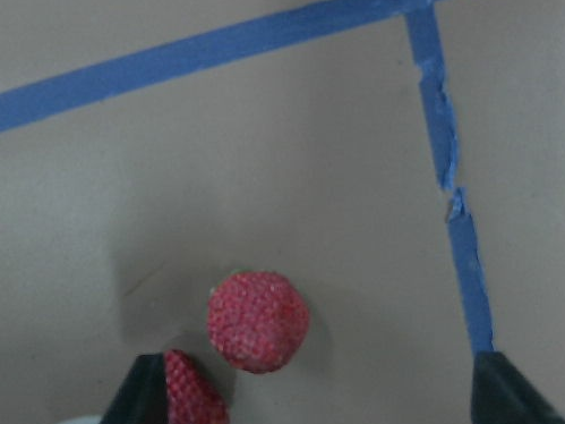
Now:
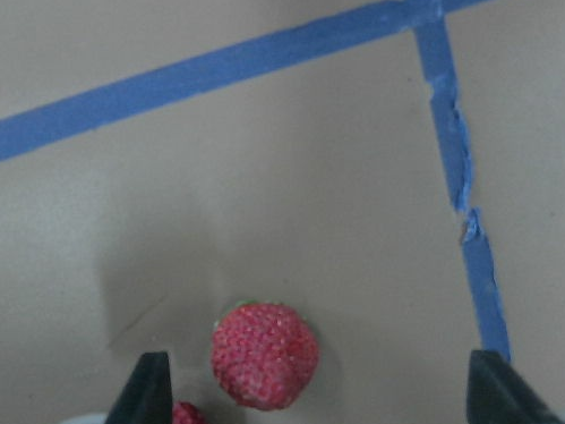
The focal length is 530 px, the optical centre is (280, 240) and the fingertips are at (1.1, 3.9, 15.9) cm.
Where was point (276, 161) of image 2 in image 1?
[273, 136]
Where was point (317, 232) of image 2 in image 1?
[310, 206]
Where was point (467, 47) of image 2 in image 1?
[454, 33]
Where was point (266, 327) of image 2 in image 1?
[260, 291]
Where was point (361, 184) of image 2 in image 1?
[354, 160]
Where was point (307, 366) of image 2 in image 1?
[298, 329]
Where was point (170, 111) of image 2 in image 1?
[174, 85]
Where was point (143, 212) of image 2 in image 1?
[146, 181]
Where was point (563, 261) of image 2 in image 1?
[543, 241]
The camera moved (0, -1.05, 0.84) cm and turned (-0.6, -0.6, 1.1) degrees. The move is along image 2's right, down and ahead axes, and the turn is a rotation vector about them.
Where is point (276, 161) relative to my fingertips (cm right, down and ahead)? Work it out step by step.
Same point in image 1: (273, 136)
Lens distortion: small
Corrected for the turn = (273, 136) rotated by (0.6, 0.6, -1.1) degrees = (276, 130)
Parallax in y = 130 - 161 = -31 px
Pixels from centre = 130 - 240 = -110 px
Depth = (focal length * move down - pixels from centre * move ahead) / parallax = (530 * (-1.05) - (-110) * 0.84) / (-31) = (-556.5 - (-92.4)) / (-31) = -464.1 / (-31) = 15.0 cm
Right of the camera = (x - centre x) * depth / focal length = (276 - 280) * 15.0 / 530 = -0.1 cm
Down from the camera = (y - centre y) * depth / focal length = (161 - 240) * 15.0 / 530 = -2.2 cm
Offset = (right, down, depth) - fingertips = (-0.1, -2.2, 15.0) - (1.1, 3.9, 15.9) = (-1.2, -6.1, -0.9) cm
Between the fingers? no
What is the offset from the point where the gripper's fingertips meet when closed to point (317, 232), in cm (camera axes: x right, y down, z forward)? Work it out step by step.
Same point in image 1: (310, 206)
Lens distortion: small
Corrected for the turn = (310, 206) rotated by (0.6, 0.6, -1.1) degrees = (315, 200)
Parallax in y = 200 - 232 = -32 px
Pixels from centre = 200 - 240 = -40 px
Depth = (focal length * move down - pixels from centre * move ahead) / parallax = (530 * (-1.05) - (-40) * 0.84) / (-32) = (-556.5 - (-33.6)) / (-32) = -522.9 / (-32) = 16.3 cm
Right of the camera = (x - centre x) * depth / focal length = (317 - 280) * 16.3 / 530 = 1.1 cm
Down from the camera = (y - centre y) * depth / focal length = (232 - 240) * 16.3 / 530 = -0.2 cm
Offset = (right, down, depth) - fingertips = (1.1, -0.2, 16.3) - (1.1, 3.9, 15.9) = (0.0, -4.1, 0.4) cm
Between the fingers? no
